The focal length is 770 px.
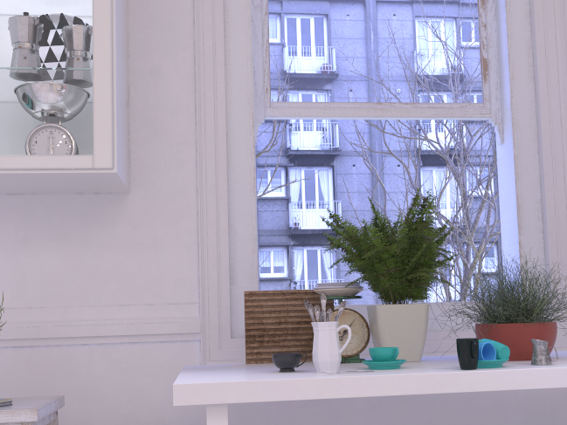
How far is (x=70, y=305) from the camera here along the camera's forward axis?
2769 millimetres

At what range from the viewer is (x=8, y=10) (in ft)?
8.17

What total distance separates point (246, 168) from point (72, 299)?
79 centimetres

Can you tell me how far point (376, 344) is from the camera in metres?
2.33

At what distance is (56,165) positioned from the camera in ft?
8.00

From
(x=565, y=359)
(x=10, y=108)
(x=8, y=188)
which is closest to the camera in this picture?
(x=565, y=359)

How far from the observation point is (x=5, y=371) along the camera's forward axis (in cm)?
272

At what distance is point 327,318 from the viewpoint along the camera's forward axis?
79.3 inches

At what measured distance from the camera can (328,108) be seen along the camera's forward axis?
10.2 feet

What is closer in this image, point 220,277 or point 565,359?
point 565,359

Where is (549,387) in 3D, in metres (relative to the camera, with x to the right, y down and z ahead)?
(0.65, 0.43, 1.86)

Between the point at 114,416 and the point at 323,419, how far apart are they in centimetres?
74

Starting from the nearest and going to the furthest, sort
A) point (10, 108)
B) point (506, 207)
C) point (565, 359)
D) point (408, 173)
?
point (565, 359) → point (10, 108) → point (506, 207) → point (408, 173)

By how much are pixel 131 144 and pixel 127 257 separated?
416 millimetres

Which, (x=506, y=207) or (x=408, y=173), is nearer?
(x=506, y=207)

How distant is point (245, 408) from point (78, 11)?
1.46m

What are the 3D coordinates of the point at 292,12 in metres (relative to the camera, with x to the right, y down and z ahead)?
(0.04, -0.80, 3.15)

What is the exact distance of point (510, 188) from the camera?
307 cm

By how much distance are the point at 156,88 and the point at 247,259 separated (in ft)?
2.35

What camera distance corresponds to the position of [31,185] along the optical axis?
265 centimetres

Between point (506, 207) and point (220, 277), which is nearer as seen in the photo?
point (220, 277)

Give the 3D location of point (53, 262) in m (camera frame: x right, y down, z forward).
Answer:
(-0.81, 0.18, 2.78)

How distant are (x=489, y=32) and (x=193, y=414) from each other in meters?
1.93
